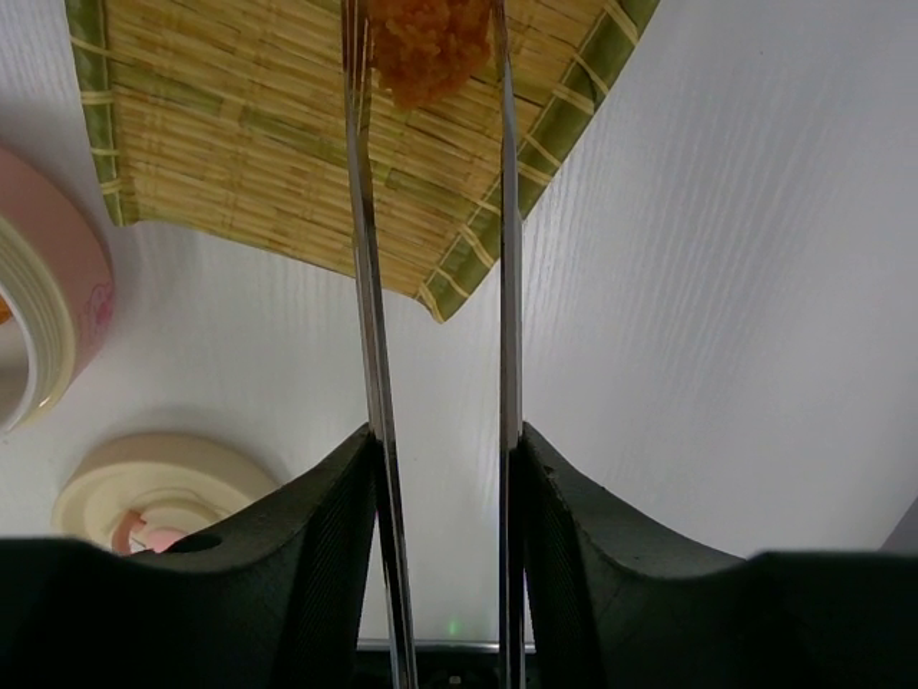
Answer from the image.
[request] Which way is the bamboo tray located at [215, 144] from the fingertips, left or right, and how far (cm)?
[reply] left 7.8
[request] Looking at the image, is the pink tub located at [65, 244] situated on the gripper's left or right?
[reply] left
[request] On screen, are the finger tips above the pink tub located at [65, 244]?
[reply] no
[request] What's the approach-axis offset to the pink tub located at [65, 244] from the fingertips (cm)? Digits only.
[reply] 7.6
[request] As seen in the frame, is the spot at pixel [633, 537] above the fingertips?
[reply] no
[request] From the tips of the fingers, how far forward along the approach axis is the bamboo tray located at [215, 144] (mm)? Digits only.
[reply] 94
